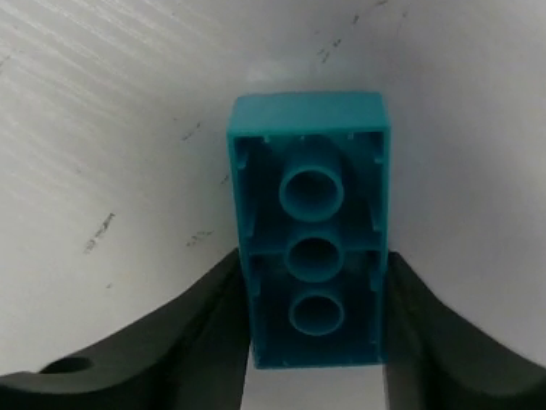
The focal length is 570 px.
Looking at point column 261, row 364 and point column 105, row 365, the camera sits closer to point column 105, row 365.
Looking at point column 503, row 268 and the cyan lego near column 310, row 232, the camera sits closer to the cyan lego near column 310, row 232.
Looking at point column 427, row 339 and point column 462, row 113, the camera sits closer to point column 427, row 339.
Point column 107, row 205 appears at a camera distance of 14.5cm.
